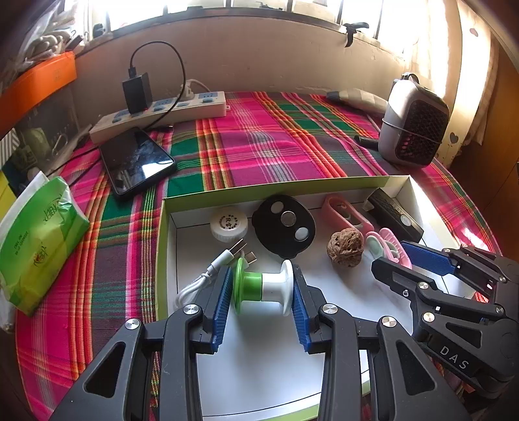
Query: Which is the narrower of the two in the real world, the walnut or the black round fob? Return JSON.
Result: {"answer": "walnut"}
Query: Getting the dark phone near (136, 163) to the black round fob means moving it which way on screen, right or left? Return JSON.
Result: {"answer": "right"}
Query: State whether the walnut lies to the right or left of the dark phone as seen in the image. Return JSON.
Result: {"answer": "right"}
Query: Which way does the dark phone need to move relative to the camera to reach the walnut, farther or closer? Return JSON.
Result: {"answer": "closer"}
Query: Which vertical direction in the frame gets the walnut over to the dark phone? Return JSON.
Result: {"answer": "up"}
